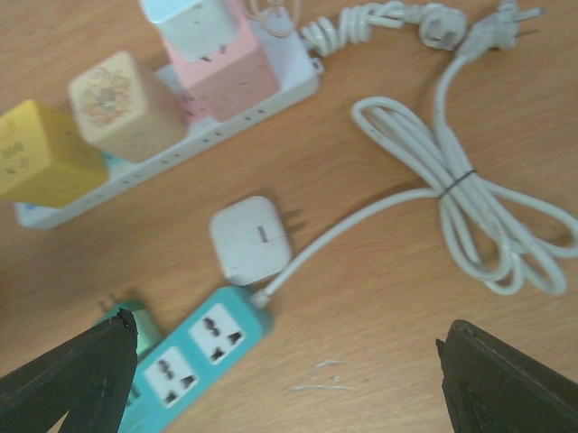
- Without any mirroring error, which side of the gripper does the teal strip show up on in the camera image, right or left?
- left
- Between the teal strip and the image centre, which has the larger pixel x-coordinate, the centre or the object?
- the centre
